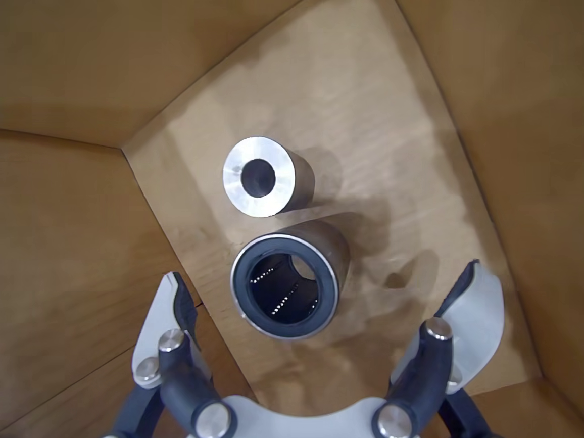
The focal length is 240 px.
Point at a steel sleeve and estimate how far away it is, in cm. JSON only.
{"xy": [268, 177], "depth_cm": 12.3}
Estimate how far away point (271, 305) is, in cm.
12.2
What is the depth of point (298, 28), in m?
0.140
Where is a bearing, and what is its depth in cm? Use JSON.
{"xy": [284, 289], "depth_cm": 14.3}
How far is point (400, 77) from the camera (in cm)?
13.5
